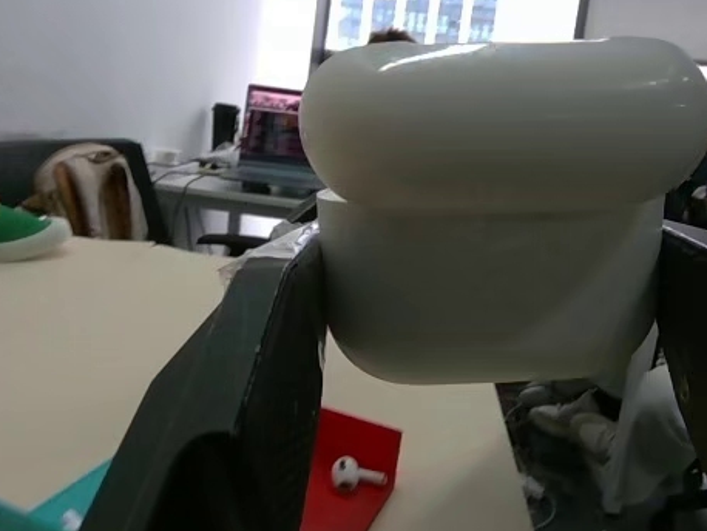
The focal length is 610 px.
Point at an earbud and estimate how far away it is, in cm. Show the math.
Position in the image: (348, 476)
Edges: (332, 474), (385, 474)
Span in pixels = 385 - 332 = 53 px
Real span ≈ 3.0 cm
Distance from the camera = focal length · real span / span in pixels = 610 · 3.0 / 53 = 34.5 cm
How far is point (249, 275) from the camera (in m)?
0.081
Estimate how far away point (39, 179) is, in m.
1.018
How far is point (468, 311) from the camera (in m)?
0.090
